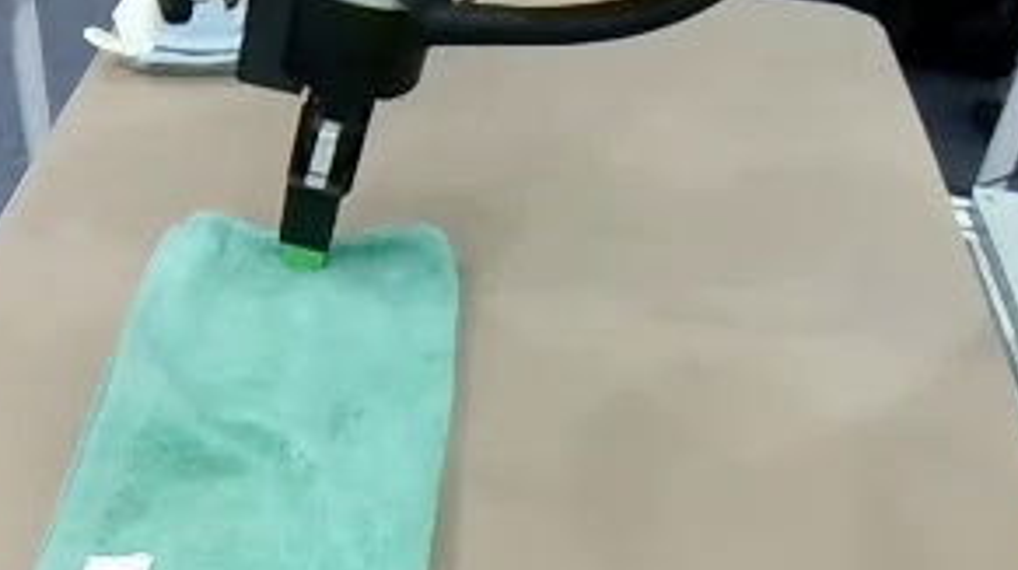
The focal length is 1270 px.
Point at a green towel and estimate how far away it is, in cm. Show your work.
Location: (264, 445)
Edges: (76, 461), (432, 517)
Size in the image = sqrt((432 - 76)^2 + (517 - 461)^2) = 360 px
Actual size ≈ 16.8 cm
Depth = focal length * actual size / size in the image = 1270 * 16.8 / 360 = 59.3 cm
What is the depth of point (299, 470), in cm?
59.4
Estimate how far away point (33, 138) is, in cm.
141.3
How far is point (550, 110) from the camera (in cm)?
83.7
